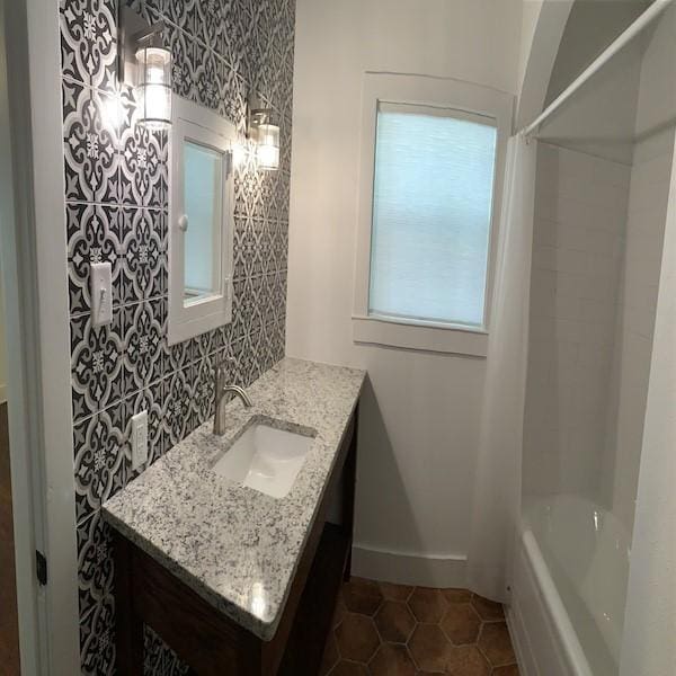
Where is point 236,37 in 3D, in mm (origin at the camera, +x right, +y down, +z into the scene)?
(-330, -973, 1568)

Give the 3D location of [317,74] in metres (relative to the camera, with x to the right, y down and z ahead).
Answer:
(-0.09, -1.18, 2.17)

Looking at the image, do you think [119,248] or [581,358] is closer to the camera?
[119,248]

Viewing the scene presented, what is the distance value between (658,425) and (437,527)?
5.39 ft

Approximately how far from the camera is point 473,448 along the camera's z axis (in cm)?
229

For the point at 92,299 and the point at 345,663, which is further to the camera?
the point at 345,663

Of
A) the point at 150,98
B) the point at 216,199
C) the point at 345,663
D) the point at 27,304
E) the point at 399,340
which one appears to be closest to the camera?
the point at 27,304

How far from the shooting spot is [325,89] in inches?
85.3

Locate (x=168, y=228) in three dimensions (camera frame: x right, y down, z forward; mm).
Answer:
(-439, -284, 1253)

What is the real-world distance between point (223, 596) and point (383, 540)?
167cm

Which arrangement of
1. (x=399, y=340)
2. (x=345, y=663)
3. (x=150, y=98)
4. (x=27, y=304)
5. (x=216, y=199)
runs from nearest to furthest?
(x=27, y=304), (x=150, y=98), (x=216, y=199), (x=345, y=663), (x=399, y=340)

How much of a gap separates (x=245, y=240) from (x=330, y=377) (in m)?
0.72

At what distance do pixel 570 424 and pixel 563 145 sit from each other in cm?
130

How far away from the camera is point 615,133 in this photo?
2148mm

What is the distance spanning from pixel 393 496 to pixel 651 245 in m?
1.59

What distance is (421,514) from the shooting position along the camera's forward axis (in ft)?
7.73

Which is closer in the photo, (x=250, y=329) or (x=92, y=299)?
(x=92, y=299)

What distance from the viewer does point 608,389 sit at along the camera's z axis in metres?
2.30

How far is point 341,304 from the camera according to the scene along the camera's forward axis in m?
2.29

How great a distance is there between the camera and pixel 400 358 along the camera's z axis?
2.27 metres

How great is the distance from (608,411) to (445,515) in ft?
3.03

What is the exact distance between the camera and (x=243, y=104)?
168 cm

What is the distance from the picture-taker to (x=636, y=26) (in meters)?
1.13
